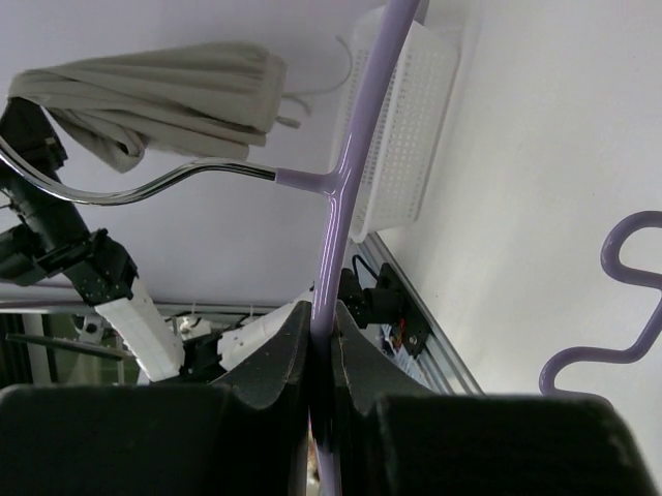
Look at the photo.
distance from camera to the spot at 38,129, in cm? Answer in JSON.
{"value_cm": 49.1}
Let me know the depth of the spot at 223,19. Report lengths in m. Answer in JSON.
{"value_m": 0.707}
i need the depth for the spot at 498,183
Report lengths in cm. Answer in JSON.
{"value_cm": 49.0}
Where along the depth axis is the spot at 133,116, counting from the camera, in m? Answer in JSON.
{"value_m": 0.585}
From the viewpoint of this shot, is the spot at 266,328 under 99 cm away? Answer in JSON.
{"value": true}
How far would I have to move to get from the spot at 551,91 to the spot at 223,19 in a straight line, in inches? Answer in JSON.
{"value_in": 22.2}
